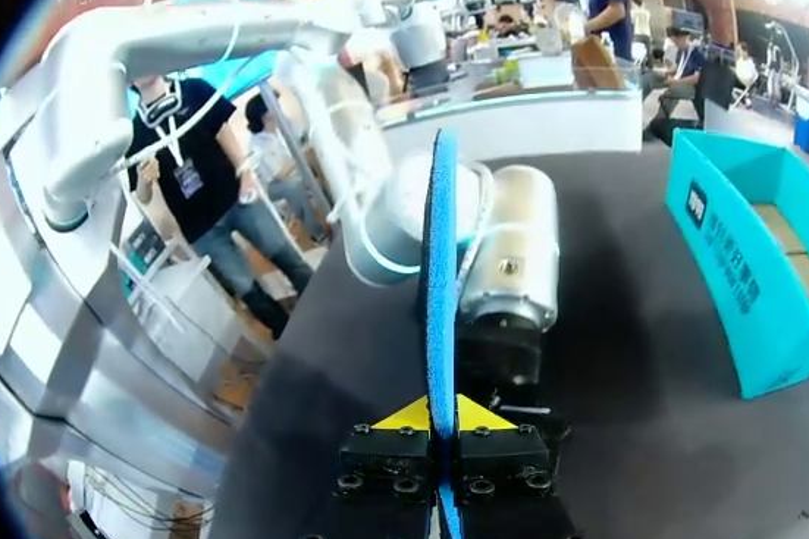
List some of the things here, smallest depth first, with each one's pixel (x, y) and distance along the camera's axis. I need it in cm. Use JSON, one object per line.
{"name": "white display counter", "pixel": [207, 335], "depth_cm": 87.2}
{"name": "brown bag", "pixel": [593, 66], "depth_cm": 88.1}
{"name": "white display counter", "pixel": [558, 121], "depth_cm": 97.0}

